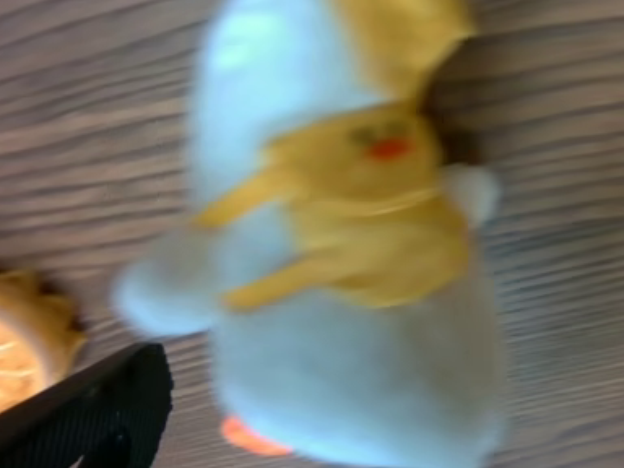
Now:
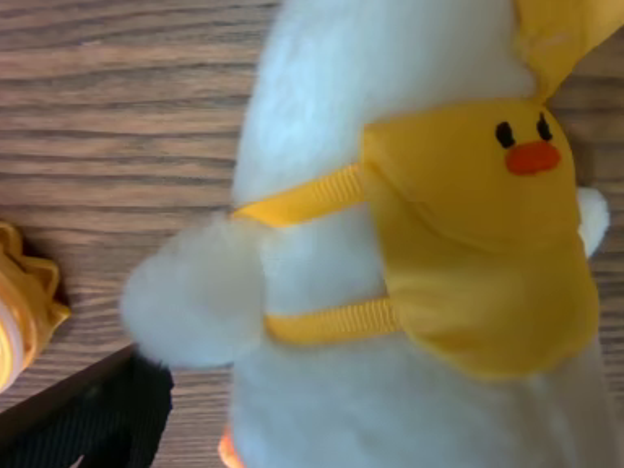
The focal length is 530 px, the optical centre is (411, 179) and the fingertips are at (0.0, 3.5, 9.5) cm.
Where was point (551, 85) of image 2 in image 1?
[401, 95]
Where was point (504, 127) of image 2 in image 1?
[366, 131]
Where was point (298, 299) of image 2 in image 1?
[241, 276]
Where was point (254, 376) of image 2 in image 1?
[220, 338]
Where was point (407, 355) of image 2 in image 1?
[323, 299]
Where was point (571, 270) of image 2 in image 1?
[433, 221]
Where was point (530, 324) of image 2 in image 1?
[406, 262]
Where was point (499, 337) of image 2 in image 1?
[386, 275]
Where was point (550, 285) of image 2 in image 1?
[418, 232]
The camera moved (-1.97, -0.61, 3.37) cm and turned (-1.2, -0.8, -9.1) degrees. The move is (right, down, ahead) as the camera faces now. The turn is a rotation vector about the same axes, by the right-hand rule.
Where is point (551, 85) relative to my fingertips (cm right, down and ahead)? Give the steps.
Match in image 1: (401, 95)
Lens distortion: small
With the camera's turn undone = (401, 95) rotated by (1.2, 0.8, 9.1) degrees = (423, 84)
Disparity in x = 423 - 551 = -128 px
Pixels from centre = 423 - 411 = 12 px
Depth = (focal length · move right - pixels from centre · move ahead) / disparity = (530 · (-1.97) - 12 · 3.37) / (-128) = (-1044.1 - 40.44) / (-128) = -1084.54 / (-128) = 8.5 cm
Right of the camera = (x - centre x) · depth / focal length = (551 - 411) · 8.5 / 530 = 2.2 cm
Down from the camera = (y - centre y) · depth / focal length = (85 - 179) · 8.5 / 530 = -1.5 cm
From the fingertips = (right, down, depth) - fingertips = (2.2, -1.5, 8.5) - (0.0, 3.5, 9.5) = (2.2, -5.0, -1.0) cm
Would the fingertips close on that exact spot? no
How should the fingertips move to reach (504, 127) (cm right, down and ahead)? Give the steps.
Match in image 1: (366, 131)
Lens distortion: small
With the camera's turn undone = (366, 131) rotated by (1.2, 0.8, 9.1) degrees = (382, 114)
Disparity in x = 382 - 504 = -122 px
Pixels from centre = 382 - 411 = -29 px
Depth = (focal length · move right - pixels from centre · move ahead) / disparity = (530 · (-1.97) - (-29) · 3.37) / (-122) = (-1044.1 - (-97.73)) / (-122) = -946.37 / (-122) = 7.8 cm
Right of the camera = (x - centre x) · depth / focal length = (504 - 411) · 7.8 / 530 = 1.4 cm
Down from the camera = (y - centre y) · depth / focal length = (127 - 179) · 7.8 / 530 = -0.8 cm
From the fingertips = (right, down, depth) - fingertips = (1.4, -0.8, 7.8) - (0.0, 3.5, 9.5) = (1.4, -4.3, -1.7) cm
Would the fingertips close on that exact spot? no
